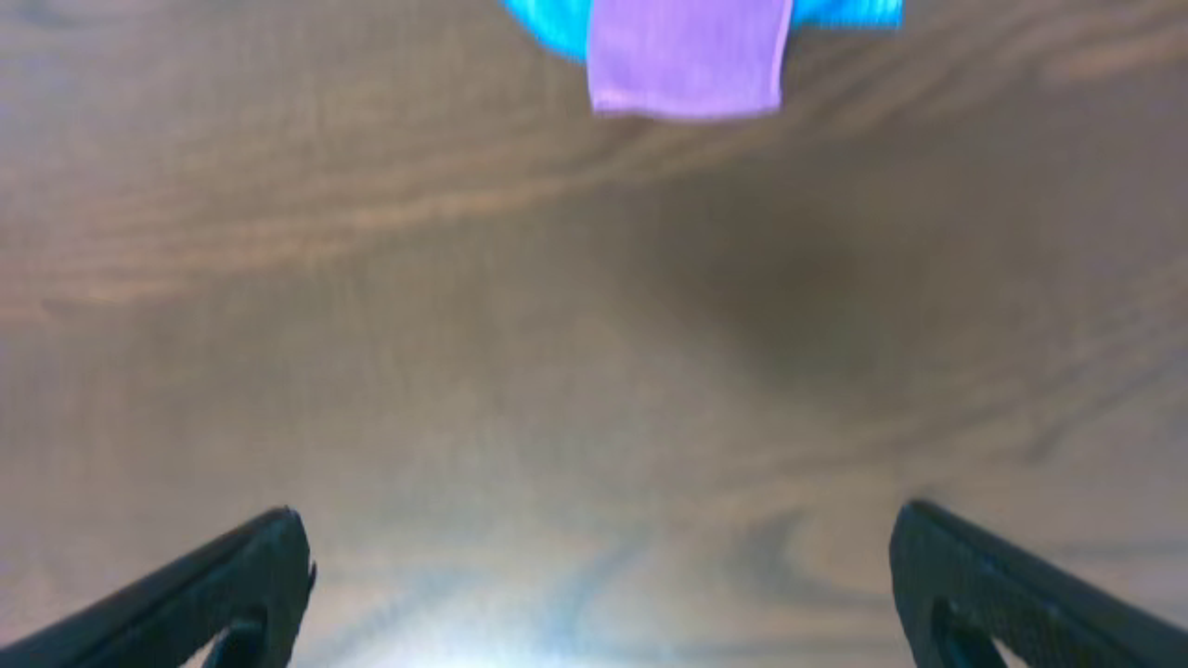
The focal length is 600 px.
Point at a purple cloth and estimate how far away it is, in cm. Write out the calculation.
Location: (682, 54)
Opposite edges: (589, 60), (780, 60)
Size in pixels = 780 - 589 = 191 px
True size ≈ 10.2 cm
Distance from the camera = focal length · true size / size in pixels = 600 · 10.2 / 191 = 32.0 cm
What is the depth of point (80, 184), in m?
0.374
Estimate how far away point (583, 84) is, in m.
0.341
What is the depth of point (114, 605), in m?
0.064
